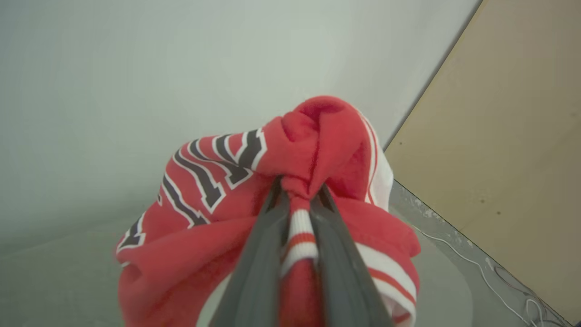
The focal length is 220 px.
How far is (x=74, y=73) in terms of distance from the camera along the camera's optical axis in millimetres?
307

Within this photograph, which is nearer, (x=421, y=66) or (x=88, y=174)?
(x=88, y=174)

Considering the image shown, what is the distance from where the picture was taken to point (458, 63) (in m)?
0.876

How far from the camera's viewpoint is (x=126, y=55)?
0.338 meters

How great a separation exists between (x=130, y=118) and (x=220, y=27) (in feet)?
0.789

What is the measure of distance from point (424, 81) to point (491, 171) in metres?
0.493

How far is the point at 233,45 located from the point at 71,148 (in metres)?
0.351

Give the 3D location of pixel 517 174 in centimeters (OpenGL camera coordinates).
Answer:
(87.7, -0.9, -80.3)

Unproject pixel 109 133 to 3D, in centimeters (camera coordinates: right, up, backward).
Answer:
(-32.9, 7.1, -38.4)

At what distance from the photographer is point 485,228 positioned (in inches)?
36.34

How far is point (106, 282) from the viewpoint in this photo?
27.8 cm

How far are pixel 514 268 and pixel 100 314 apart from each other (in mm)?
1365

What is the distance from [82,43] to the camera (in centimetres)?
29.5

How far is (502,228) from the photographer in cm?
87.4

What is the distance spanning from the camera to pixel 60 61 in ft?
0.947

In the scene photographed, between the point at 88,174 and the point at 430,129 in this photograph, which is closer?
the point at 88,174

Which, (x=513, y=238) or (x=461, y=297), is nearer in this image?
(x=461, y=297)
